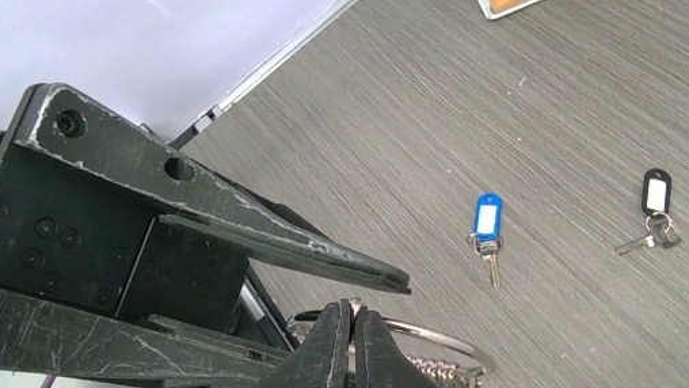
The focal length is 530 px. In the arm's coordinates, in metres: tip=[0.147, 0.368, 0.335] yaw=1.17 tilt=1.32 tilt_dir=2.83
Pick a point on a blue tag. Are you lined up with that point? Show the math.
Blue tag: at (490, 204)
Where the gripper would land if lowered straight down: (351, 321)
Offset right in the image ≈ 0.017 m
Offset up in the image ≈ 0.203 m
Image right, in the arm's axes = (cos(yaw), sin(yaw)) = (cos(1.17), sin(1.17)) = (0.390, 0.921)
Image up, in the arm's axes = (-sin(yaw), cos(yaw)) = (-0.921, 0.390)
Move = offset right × image right + offset up × image up = 0.017 × (0.390, 0.921) + 0.203 × (-0.921, 0.390) = (-0.180, 0.095) m
Target = tip + move = (0.147, 0.368) + (-0.180, 0.095) = (-0.033, 0.463) m
Length of the move = √((-0.180)² + 0.095²) = 0.204 m
Lined up (within 0.02 m)? 0.204 ≥ 0.02, so no
